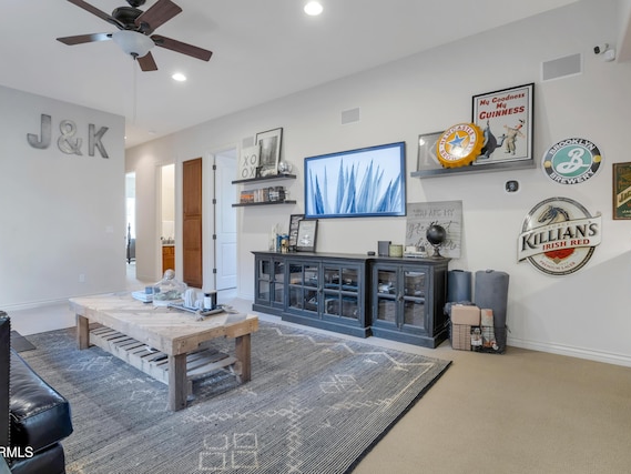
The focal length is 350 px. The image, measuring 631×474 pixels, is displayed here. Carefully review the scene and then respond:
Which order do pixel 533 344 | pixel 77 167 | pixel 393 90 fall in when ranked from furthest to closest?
pixel 77 167 → pixel 393 90 → pixel 533 344

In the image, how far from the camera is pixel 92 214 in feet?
18.3

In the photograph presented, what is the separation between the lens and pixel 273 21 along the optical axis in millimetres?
3279

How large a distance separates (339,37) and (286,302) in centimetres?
296

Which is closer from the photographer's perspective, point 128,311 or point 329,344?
point 128,311

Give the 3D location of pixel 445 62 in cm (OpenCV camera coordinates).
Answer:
(135, -181, 371)

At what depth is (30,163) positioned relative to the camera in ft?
16.2

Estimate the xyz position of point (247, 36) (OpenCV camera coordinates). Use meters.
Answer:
(-0.68, -2.00, 3.51)

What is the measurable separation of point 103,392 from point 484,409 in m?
2.48

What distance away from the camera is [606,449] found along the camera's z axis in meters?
1.85

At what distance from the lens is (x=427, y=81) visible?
12.5ft

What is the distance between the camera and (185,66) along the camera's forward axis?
413 cm

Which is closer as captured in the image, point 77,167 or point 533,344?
point 533,344

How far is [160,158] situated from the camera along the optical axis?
722 cm

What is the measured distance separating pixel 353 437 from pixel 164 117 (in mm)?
5795

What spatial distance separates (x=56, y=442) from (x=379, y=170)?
3648 millimetres

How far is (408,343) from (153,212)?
594 centimetres

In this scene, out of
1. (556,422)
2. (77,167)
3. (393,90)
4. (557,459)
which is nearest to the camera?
(557,459)

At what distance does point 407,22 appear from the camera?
3317 millimetres

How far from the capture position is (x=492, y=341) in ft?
10.4

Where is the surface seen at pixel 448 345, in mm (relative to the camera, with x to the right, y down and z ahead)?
(1266, 1035, 3401)

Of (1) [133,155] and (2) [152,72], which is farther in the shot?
(1) [133,155]

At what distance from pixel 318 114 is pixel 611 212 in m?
3.28
